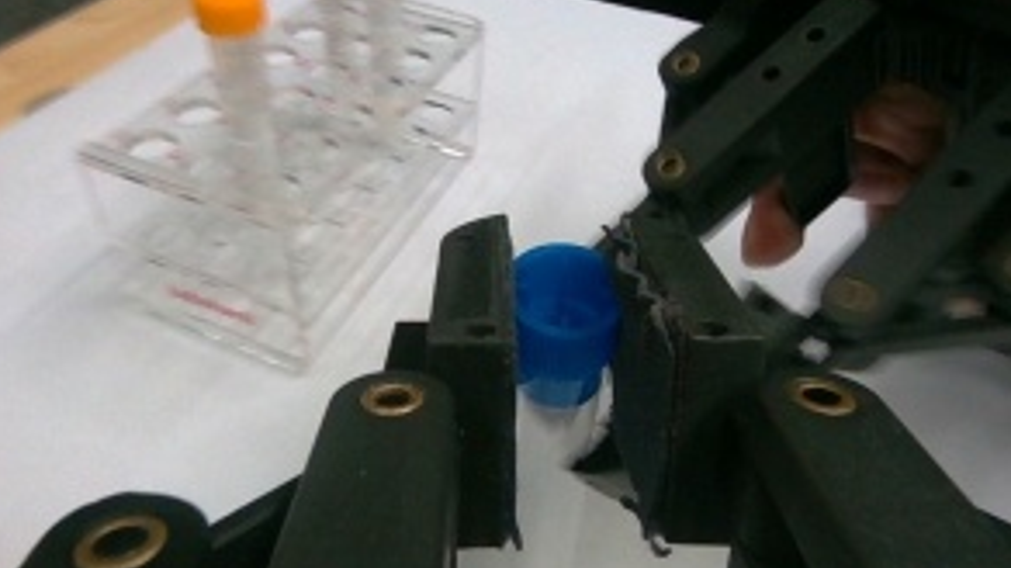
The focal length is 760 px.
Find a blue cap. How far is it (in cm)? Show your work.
Pixel: (559, 271)
Edges: (564, 243), (571, 402)
Span in the image = √((571 − 564)² + (402 − 243)²) = 159 px
Real span ≈ 2.1 cm
Distance from the camera = focal length × real span / span in the image = 760 × 2.1 / 159 = 10.0 cm
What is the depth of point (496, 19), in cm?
49.4
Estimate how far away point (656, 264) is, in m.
0.089
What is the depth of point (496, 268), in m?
0.090
